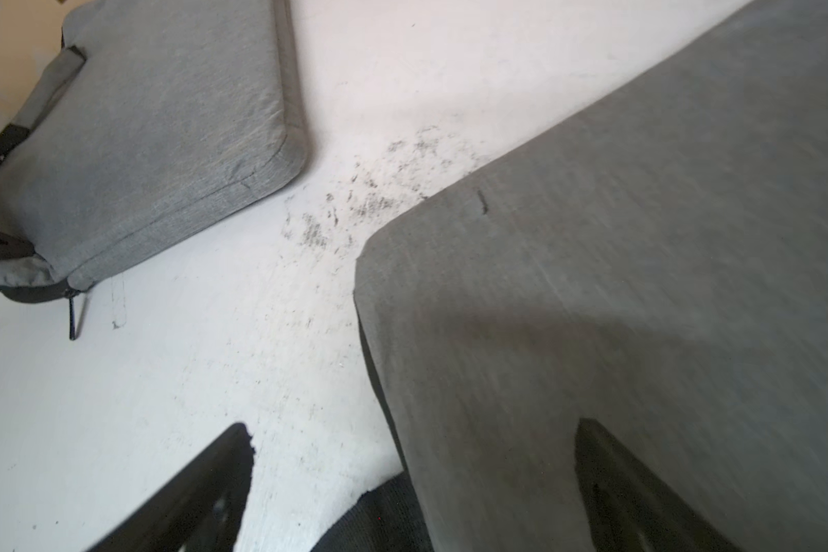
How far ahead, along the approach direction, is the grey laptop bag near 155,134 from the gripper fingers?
roughly 9.9in

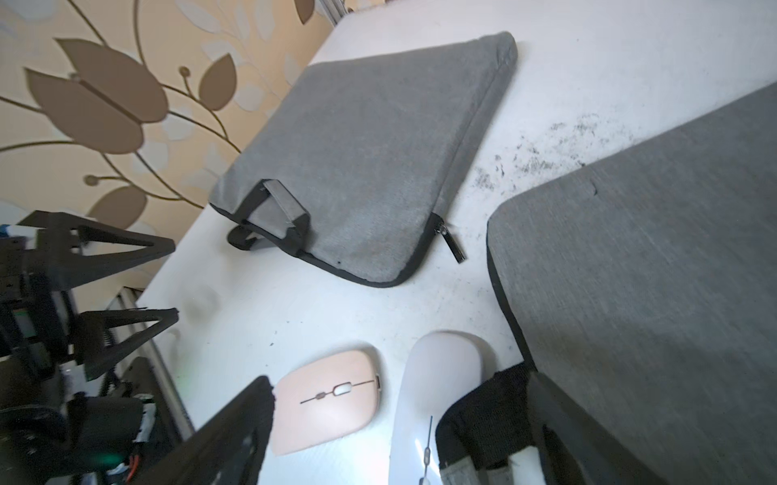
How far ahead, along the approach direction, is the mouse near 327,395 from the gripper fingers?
roughly 3.3in

